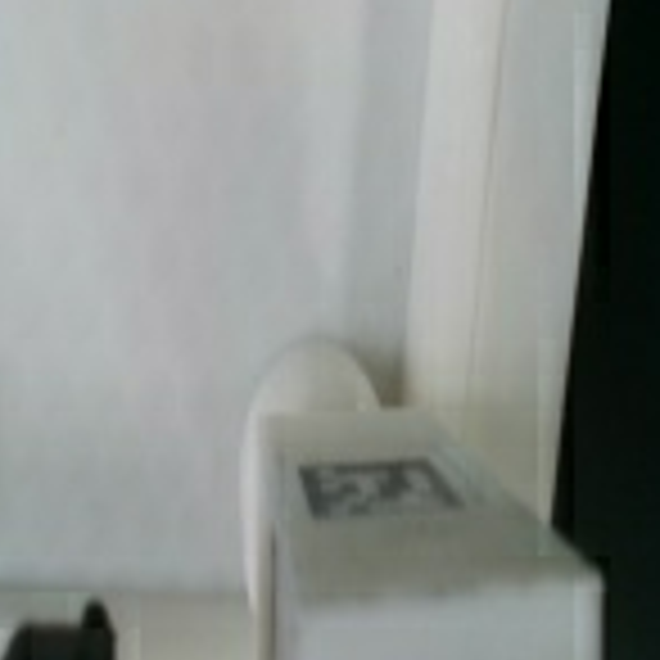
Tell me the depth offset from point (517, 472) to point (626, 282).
~1.1 in

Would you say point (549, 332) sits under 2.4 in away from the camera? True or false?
false

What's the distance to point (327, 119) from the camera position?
~6.2 in

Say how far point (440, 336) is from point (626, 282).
~2.4 in

